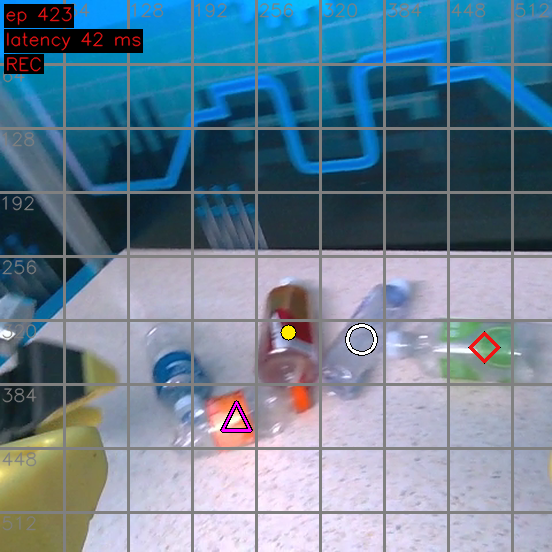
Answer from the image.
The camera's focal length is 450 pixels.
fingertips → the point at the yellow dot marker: 0.44 m.
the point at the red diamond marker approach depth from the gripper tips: 0.32 m.
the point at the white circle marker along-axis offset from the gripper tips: 0.37 m.
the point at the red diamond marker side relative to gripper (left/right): Right.
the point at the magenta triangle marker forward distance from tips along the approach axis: 0.30 m.
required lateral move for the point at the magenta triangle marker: Left.
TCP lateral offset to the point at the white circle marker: Right by 0.05 m.
